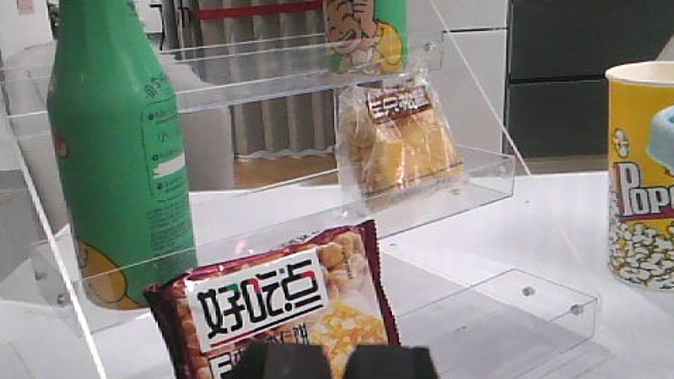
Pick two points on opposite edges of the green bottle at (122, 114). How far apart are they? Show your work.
True size ≈ 6.4 cm
Edge pixels: (50, 124), (178, 107)
Apparent size = sqrt((178 - 50)^2 + (124 - 107)^2) = 129 px
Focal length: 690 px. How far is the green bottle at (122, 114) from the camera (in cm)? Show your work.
Depth = focal length * true size / apparent size = 690 * 6.4 / 129 = 34.2 cm
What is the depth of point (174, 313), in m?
0.346
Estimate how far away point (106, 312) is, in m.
0.379
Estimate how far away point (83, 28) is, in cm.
34.1
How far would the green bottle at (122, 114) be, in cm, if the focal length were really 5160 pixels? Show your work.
Depth = focal length * true size / apparent size = 5160 * 6.4 / 129 = 256.0 cm
